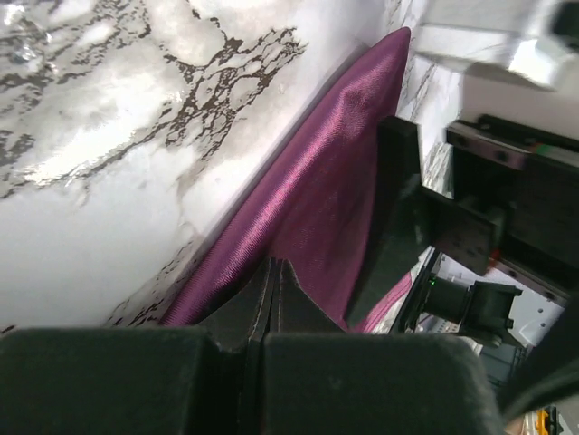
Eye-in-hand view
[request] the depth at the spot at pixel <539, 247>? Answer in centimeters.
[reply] 15.6 cm
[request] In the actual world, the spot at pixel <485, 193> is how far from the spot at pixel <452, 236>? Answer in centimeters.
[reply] 3.5 cm
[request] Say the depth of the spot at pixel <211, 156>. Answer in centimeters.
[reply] 10.9 cm
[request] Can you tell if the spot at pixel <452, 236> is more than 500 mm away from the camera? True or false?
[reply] false
